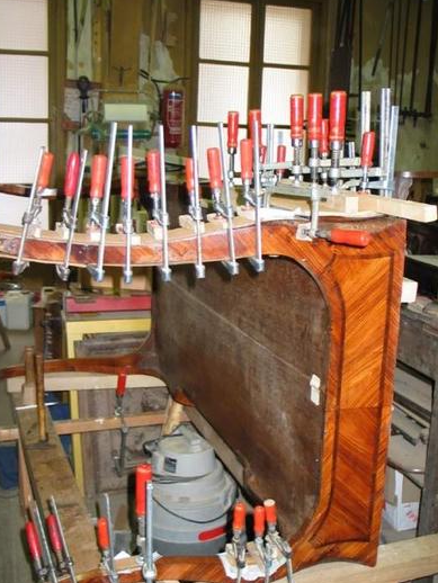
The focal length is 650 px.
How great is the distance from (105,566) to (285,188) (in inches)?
32.6

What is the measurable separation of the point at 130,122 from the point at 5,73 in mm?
2442

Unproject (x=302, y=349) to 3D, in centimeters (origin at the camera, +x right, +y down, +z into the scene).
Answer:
(16, 11, 122)

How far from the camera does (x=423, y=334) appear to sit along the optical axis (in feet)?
6.46

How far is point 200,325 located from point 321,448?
74 cm

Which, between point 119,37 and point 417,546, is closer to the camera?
point 417,546

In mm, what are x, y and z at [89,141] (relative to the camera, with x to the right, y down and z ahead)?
(-1103, -1280, 5556)

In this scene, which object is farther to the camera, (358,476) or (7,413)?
(7,413)

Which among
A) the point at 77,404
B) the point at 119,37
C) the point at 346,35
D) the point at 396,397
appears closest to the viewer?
the point at 396,397

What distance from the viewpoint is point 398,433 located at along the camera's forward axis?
2272 mm

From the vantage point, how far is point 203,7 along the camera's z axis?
5.84 m

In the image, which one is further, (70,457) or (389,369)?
(70,457)

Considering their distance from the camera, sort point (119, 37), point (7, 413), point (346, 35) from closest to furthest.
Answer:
point (7, 413) → point (119, 37) → point (346, 35)

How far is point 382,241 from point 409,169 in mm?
5795

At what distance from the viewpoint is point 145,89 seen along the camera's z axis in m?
5.64

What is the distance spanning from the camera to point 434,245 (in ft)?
14.5

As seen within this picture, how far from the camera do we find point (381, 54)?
20.7ft

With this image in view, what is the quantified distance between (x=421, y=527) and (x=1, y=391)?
323 centimetres

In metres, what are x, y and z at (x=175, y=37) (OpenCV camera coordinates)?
(-0.38, -2.22, 5.72)

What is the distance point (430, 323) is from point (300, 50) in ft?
16.2

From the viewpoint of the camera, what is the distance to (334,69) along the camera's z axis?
610 cm

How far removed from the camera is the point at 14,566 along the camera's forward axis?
8.44ft

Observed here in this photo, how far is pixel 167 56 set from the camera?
18.8 feet
